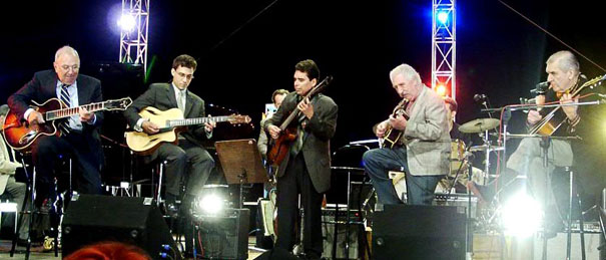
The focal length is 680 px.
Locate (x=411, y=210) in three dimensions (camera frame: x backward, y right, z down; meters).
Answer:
(-4.56, 0.72, 0.53)

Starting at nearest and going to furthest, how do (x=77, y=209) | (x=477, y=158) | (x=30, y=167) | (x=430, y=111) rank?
1. (x=77, y=209)
2. (x=430, y=111)
3. (x=30, y=167)
4. (x=477, y=158)

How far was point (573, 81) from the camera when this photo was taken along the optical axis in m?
5.66

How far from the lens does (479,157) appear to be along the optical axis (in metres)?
13.0

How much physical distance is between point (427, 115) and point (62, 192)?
13.3 feet

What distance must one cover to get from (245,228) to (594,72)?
8.74 m

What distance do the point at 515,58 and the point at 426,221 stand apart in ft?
33.7

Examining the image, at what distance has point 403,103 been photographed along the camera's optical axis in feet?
19.3

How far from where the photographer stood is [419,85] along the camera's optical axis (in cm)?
573

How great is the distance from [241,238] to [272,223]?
5.52ft

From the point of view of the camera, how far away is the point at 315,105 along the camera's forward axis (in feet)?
19.6

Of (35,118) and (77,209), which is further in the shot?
(35,118)

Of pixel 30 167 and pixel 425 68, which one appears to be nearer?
pixel 30 167

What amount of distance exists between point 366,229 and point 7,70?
762cm

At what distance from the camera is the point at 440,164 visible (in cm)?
549

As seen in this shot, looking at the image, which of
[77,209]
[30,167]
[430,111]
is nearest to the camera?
[77,209]

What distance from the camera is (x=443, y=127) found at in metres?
5.56

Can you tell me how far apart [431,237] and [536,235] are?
175 centimetres

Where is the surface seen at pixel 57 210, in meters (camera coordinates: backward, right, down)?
(-6.72, -2.41, 0.79)

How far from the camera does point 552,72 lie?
574 cm

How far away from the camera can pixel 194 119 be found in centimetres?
650

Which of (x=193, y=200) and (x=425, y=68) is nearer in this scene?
(x=193, y=200)

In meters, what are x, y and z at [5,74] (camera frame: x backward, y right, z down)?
(-11.59, -5.03, -0.93)
